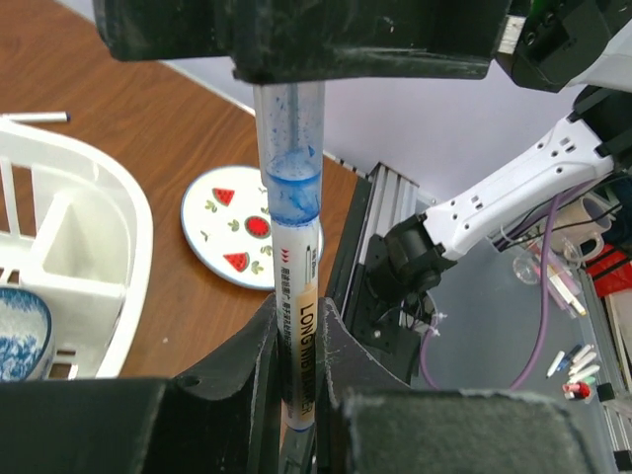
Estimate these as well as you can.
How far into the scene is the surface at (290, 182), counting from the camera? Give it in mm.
79 millimetres

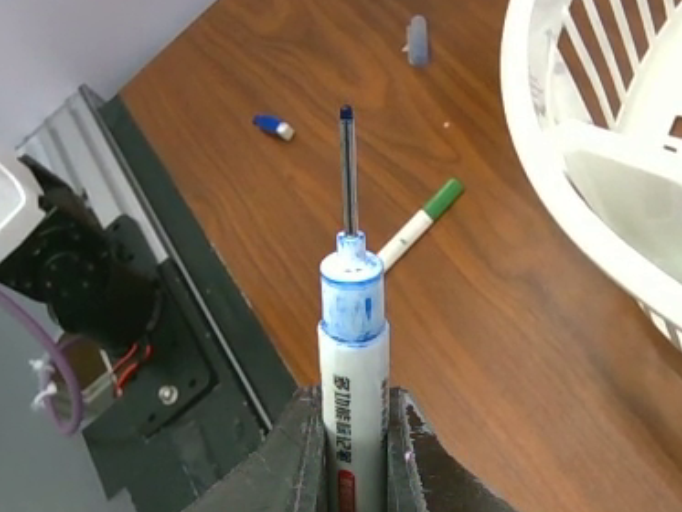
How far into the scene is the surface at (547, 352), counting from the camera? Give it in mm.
416 millimetres

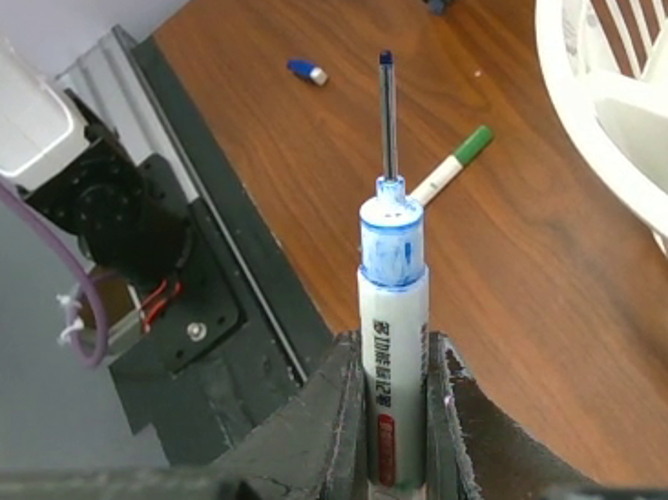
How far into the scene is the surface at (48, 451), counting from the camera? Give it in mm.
565 millimetres

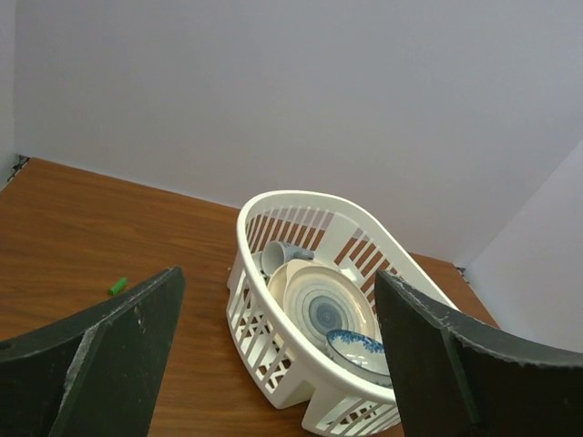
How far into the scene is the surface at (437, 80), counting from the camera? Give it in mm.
740 millimetres

